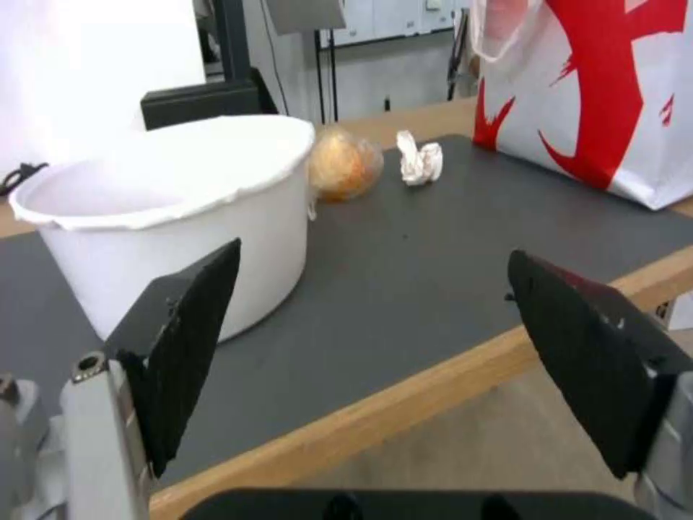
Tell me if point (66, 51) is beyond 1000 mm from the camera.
no
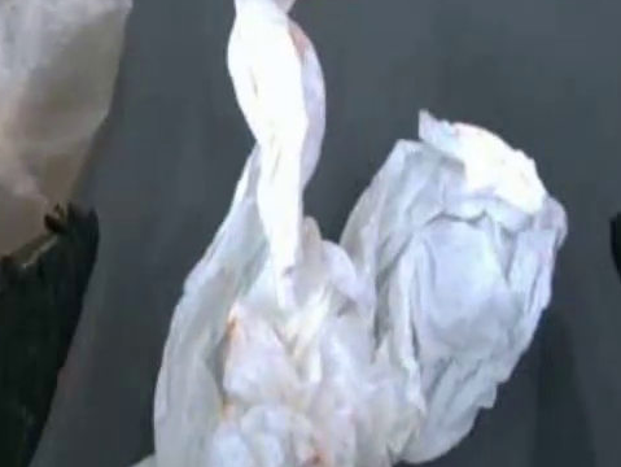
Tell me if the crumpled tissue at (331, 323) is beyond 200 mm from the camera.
no
